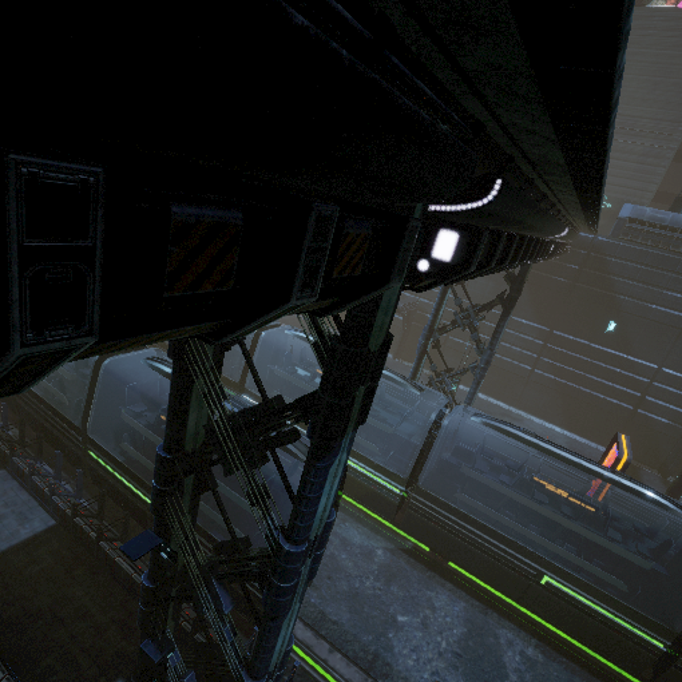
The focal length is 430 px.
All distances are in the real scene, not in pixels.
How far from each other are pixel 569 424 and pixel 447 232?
93.5 ft

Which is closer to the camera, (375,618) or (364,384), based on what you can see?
(364,384)

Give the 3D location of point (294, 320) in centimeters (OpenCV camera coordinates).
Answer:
(-403, -170, 3617)

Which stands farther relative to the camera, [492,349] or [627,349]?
[627,349]

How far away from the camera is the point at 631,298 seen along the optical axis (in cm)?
2638

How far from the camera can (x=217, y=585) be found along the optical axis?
268 inches

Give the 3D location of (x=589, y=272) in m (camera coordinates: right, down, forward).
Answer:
(14.85, -4.10, 27.06)

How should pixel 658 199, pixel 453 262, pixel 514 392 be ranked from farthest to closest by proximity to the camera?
1. pixel 658 199
2. pixel 514 392
3. pixel 453 262

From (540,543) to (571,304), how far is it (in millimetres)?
18393

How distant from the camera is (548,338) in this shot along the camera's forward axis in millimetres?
28771

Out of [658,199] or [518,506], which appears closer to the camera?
[518,506]

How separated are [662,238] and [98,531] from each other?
30525mm

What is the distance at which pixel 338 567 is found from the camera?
1511 cm

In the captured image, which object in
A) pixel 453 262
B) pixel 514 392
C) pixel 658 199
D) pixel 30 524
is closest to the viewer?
pixel 453 262

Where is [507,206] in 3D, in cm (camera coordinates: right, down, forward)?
(206, -168, 558)

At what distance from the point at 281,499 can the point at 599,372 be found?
24.0m

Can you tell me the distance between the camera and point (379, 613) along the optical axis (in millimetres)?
13885

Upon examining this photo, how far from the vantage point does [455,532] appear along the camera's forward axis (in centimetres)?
1506

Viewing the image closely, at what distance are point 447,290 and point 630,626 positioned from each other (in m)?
12.4

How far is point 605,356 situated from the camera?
89.9ft

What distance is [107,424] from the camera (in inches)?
541

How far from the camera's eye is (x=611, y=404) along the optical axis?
27.7 m

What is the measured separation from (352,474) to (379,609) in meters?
4.63
